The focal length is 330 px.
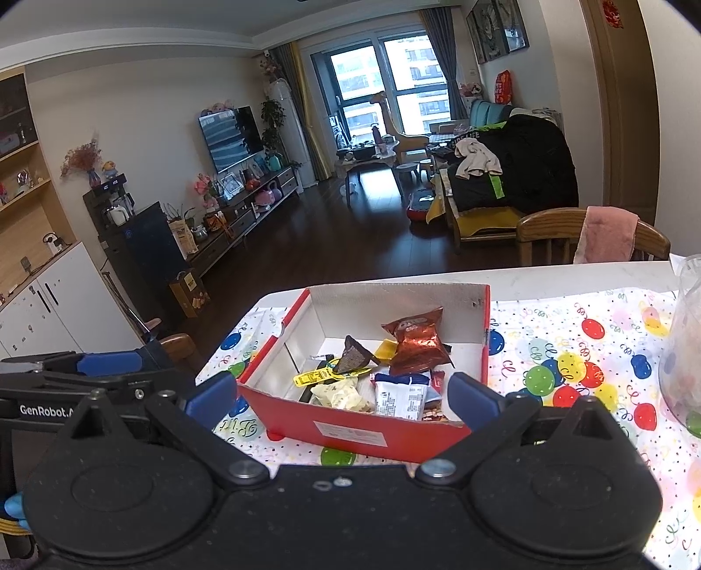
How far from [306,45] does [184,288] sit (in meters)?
4.08

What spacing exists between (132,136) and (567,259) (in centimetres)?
311.3

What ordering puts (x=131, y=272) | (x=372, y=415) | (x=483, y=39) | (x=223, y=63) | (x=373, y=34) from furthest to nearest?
(x=373, y=34), (x=223, y=63), (x=483, y=39), (x=131, y=272), (x=372, y=415)

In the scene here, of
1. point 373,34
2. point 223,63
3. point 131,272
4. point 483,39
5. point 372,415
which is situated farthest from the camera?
point 373,34

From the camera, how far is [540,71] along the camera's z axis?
1.47 metres

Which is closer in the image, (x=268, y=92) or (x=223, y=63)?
(x=223, y=63)

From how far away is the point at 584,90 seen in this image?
125.0 centimetres

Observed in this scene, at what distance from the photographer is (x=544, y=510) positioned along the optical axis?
3.9 cm

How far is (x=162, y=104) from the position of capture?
7.953ft

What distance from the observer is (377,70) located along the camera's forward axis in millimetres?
3979

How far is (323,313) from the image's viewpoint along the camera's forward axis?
0.54 metres

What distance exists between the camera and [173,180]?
266.2cm

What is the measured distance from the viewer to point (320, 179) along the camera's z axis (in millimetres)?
4774

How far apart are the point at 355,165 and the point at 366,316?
3.07 metres

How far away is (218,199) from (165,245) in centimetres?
116.0

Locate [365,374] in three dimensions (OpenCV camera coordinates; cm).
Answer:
(3.1, 11.2, 47.2)

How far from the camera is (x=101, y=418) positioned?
0.218 ft

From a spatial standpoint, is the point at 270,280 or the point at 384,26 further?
the point at 384,26

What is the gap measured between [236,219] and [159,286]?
4.118 ft

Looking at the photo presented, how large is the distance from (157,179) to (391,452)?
3.04 m

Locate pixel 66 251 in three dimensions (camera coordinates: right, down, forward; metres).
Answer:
(-1.660, -0.286, 1.412)

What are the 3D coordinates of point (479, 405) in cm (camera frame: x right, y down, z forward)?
(4.5, 3.5, 9.7)

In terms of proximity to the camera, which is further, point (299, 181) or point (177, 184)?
point (299, 181)
